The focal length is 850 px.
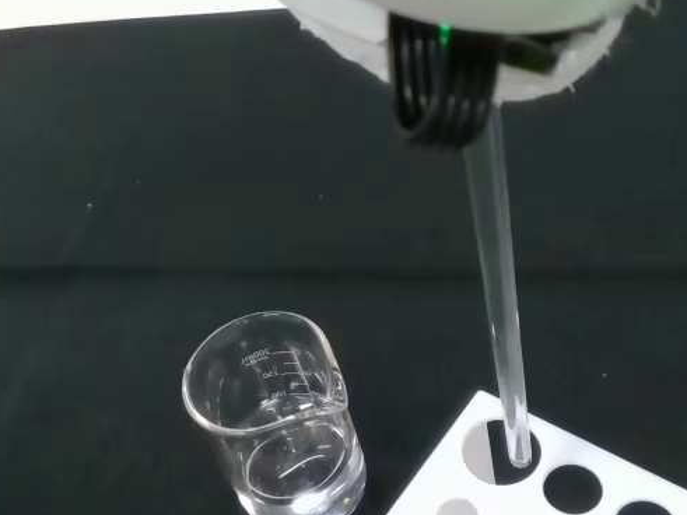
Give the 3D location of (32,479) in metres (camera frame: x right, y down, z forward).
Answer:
(-0.171, 0.123, 0.483)

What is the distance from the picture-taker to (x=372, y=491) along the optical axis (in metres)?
0.437

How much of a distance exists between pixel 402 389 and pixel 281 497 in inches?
4.20

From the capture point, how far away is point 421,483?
336 mm

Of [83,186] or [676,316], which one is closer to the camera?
[676,316]

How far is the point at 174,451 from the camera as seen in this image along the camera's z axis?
47.8cm

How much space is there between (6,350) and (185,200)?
16.1cm

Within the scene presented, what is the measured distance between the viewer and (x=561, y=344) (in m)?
0.478

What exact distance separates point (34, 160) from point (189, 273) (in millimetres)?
216

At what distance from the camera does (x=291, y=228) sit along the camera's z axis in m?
0.589

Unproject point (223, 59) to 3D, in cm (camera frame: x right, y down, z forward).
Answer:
(-10.7, -17.7, 76.6)

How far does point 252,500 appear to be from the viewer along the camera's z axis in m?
0.405

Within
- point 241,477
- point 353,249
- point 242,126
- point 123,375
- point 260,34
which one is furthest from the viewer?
point 260,34

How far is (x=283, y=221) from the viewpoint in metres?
0.597

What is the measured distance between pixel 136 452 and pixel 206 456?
4.2 centimetres

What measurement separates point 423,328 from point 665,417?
0.142 m

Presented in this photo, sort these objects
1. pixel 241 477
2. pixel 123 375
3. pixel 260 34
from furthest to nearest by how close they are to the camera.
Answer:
pixel 260 34 → pixel 123 375 → pixel 241 477

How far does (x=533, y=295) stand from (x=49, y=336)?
0.308 metres

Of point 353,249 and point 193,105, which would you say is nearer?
point 353,249

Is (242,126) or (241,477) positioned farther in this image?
(242,126)

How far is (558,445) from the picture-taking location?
1.100ft

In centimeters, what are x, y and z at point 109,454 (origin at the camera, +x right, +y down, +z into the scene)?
(-13.0, 11.0, 48.4)

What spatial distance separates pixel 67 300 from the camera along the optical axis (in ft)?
1.902
